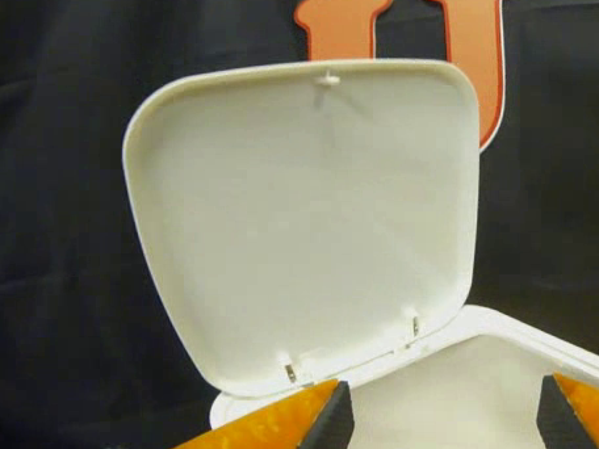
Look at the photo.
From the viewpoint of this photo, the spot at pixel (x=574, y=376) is eighteen centimetres away.
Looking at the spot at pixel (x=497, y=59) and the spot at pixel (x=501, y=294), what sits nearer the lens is the spot at pixel (x=497, y=59).
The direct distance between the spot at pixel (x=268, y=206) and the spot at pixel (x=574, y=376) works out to nineteen centimetres.
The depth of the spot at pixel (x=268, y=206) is nineteen centimetres.
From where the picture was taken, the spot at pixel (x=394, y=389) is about twenty-four centimetres away.
